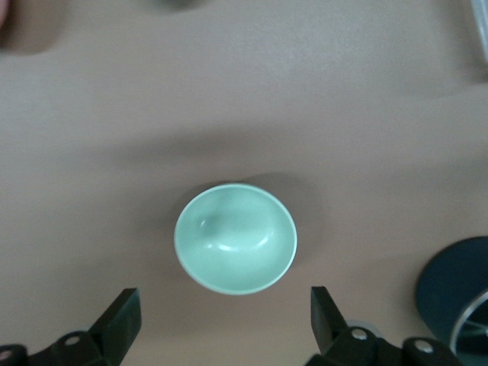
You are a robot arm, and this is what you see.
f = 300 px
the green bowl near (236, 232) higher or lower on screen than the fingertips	higher
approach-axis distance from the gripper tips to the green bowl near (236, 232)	8.2 in
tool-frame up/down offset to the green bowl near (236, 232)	down: 1.0 in
